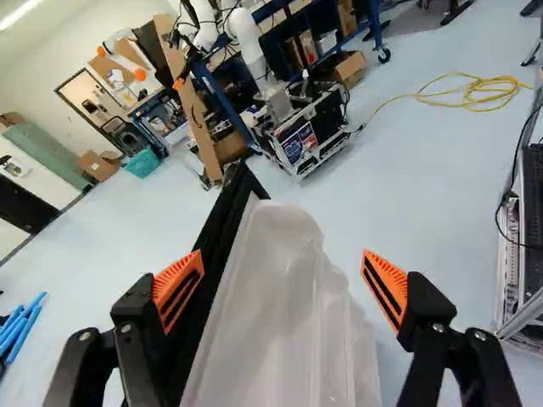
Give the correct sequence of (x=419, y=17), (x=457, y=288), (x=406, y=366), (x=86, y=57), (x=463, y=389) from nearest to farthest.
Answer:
1. (x=463, y=389)
2. (x=406, y=366)
3. (x=457, y=288)
4. (x=419, y=17)
5. (x=86, y=57)

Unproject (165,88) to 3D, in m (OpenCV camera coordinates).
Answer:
(-1.989, -2.141, 3.474)

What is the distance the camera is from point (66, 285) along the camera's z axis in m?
2.241

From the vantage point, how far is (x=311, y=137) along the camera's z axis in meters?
1.367

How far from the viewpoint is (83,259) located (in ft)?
8.131

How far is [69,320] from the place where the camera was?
1752 millimetres

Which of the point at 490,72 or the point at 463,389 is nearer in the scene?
the point at 463,389

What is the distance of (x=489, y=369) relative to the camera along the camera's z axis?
0.273 feet

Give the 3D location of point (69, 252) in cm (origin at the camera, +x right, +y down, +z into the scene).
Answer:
(-305.9, 58.7, 288.5)

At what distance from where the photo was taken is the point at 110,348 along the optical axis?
10.2cm

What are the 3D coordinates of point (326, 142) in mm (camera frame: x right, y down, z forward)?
(326, -486, 1423)

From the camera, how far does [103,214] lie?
330.3cm

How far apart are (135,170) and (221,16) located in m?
3.196

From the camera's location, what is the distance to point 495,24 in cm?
173.8

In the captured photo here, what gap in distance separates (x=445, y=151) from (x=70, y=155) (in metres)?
7.102

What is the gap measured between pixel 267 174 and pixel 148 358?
176.6 centimetres

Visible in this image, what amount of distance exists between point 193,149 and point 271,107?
3.284 ft

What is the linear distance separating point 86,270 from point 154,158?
2054 mm

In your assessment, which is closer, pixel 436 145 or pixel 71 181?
pixel 436 145

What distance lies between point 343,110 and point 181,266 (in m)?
1.527

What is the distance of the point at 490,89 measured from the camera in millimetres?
1270

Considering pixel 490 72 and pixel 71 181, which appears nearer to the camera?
pixel 490 72

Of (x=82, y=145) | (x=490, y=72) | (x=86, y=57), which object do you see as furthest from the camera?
(x=82, y=145)
